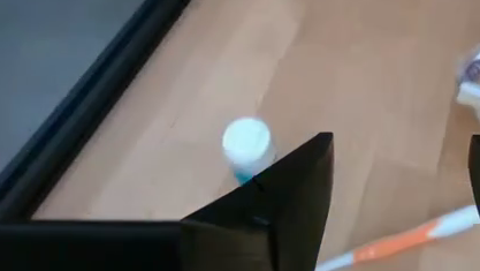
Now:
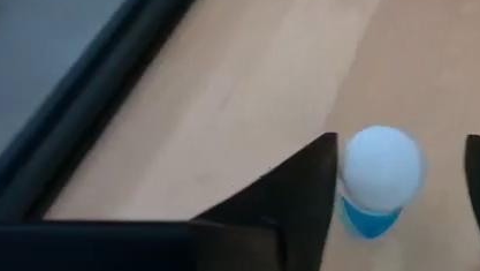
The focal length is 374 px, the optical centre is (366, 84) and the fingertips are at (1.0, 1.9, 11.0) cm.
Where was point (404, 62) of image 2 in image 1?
[304, 92]
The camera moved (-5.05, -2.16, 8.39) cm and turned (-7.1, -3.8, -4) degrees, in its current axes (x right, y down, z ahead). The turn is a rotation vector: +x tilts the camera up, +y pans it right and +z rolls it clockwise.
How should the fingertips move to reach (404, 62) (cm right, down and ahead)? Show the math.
Match in image 1: (304, 92)
Lens distortion: small
With the camera's turn undone = (304, 92) rotated by (7.1, 3.8, 4) degrees = (330, 42)
Disparity in x = 330 - 404 = -74 px
Pixels from centre = 330 - 366 = -36 px
Depth = (focal length × move right - pixels from centre × move ahead) / disparity = (374 × (-5.05) - (-36) × 8.39) / (-74) = (-1888.7 - (-302.04)) / (-74) = -1586.66 / (-74) = 21.4 cm
Right of the camera = (x - centre x) × depth / focal length = (404 - 366) × 21.4 / 374 = 2.2 cm
Down from the camera = (y - centre y) × depth / focal length = (62 - 84) × 21.4 / 374 = -1.3 cm
Offset = (right, down, depth) - fingertips = (2.2, -1.3, 21.4) - (1.0, 1.9, 11.0) = (1.2, -3.2, 10.4) cm
Between the fingers? no
